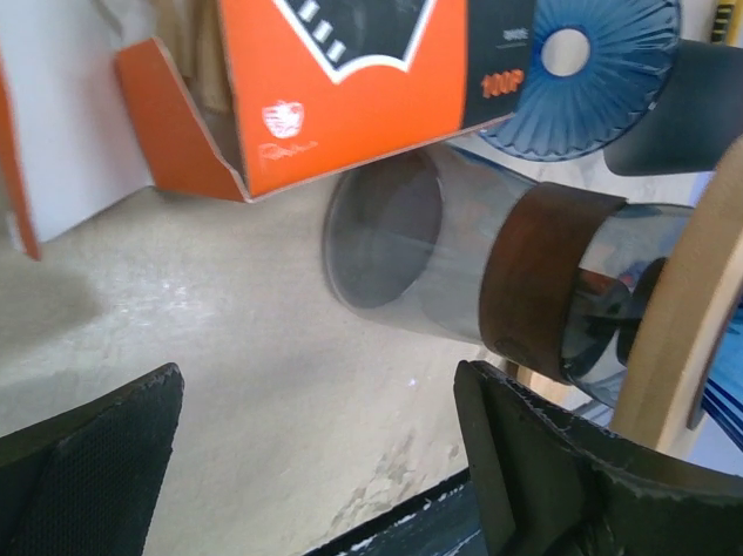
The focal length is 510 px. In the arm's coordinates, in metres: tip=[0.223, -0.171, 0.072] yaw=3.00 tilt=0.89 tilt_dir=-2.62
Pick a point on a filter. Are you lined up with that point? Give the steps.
Filter: at (603, 41)
Where the gripper would land if lowered straight down: (216, 309)
Gap right in the picture ≈ 0.170 m
Gap up in the picture ≈ 0.102 m
Picture right, in the arm's axes = (cos(yaw), sin(yaw)) = (cos(3.00), sin(3.00)) = (-0.990, 0.141)
Picture up, in the arm's axes = (-sin(yaw), cos(yaw)) = (-0.141, -0.990)
Move = gap right × picture right + gap up × picture up = 0.170 × (-0.990, 0.141) + 0.102 × (-0.141, -0.990) = (-0.183, -0.077) m
Target = tip + move = (0.223, -0.171) + (-0.183, -0.077) = (0.040, -0.248) m
Length of the move = √((-0.183)² + (-0.077)²) = 0.199 m
Lined up (within 0.02 m)? 0.199 ≥ 0.02, so no
